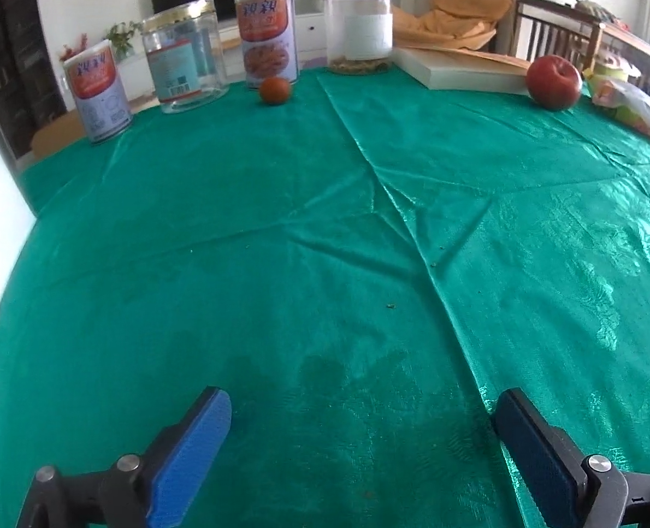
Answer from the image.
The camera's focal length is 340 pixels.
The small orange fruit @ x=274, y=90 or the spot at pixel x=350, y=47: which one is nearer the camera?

The small orange fruit @ x=274, y=90.

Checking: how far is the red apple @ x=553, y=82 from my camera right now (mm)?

About 261 mm.

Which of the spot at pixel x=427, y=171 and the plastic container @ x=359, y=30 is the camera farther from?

The plastic container @ x=359, y=30.

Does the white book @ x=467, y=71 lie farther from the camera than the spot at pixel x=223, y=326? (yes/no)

Yes.

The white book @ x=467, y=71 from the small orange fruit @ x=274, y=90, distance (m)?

About 0.207 m.

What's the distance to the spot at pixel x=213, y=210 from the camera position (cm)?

About 19.2 cm.

